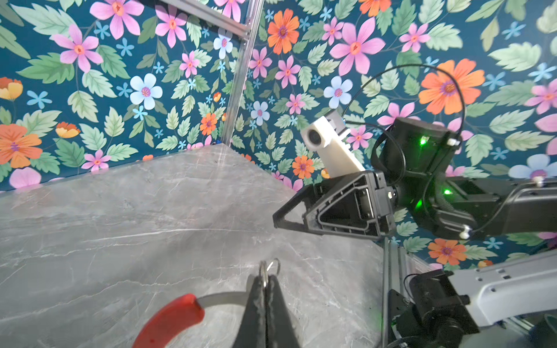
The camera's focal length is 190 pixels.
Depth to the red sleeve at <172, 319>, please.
11.4 cm.
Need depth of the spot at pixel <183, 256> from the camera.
38.3 cm.
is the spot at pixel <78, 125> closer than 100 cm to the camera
Yes.
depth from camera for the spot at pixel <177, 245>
39.6 cm.
